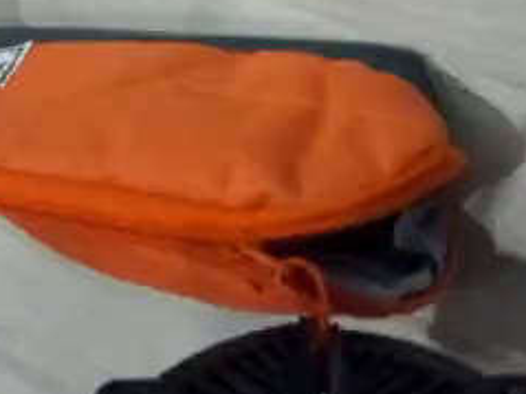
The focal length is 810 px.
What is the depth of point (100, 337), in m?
0.355
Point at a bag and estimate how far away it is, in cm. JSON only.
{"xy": [229, 166], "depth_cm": 21.4}
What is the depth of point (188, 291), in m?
0.241
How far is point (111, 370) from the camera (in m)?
0.357
